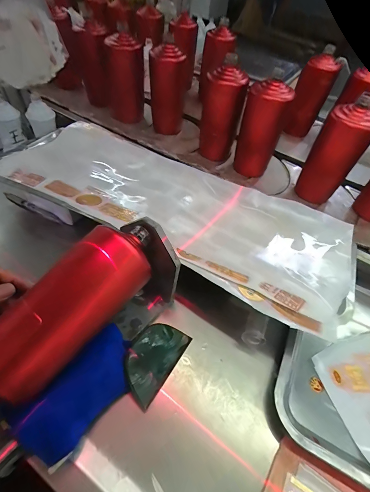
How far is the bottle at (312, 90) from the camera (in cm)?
65.2
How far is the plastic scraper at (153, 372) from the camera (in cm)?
31.7
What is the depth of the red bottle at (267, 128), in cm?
52.7
